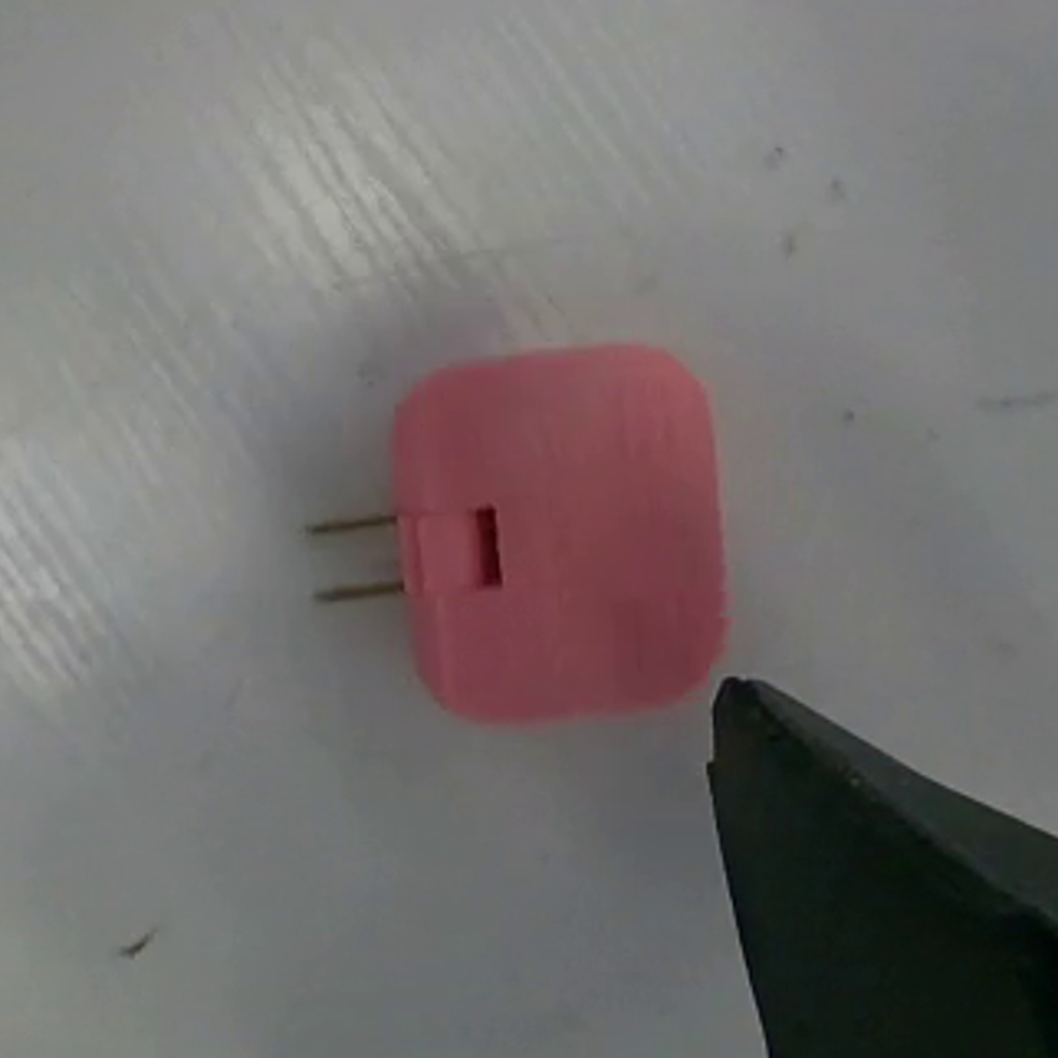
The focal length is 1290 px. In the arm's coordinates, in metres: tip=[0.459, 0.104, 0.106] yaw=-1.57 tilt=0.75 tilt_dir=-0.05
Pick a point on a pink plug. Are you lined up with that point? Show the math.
Pink plug: pixel (560, 540)
Spot straight below the gripper: (337, 578)
Error right in the picture ≈ 0.039 m
Error up in the picture ≈ 0.009 m
Picture right, in the arm's axes = (cos(yaw), sin(yaw)) = (cos(-1.57), sin(-1.57)) = (0.001, -1.000)
Picture up, in the arm's axes = (-sin(yaw), cos(yaw)) = (1.000, 0.001)
Move = error right * picture right + error up * picture up = 0.039 * (0.001, -1.000) + 0.009 * (1.000, 0.001) = (0.009, -0.039) m
New position = tip + move = (0.459, 0.104) + (0.009, -0.039) = (0.468, 0.065) m
Length of the move = sqrt(0.009^2 + (-0.039)^2) = 0.040 m
Lined up (within 0.02 m)? 0.040 >= 0.02, so no
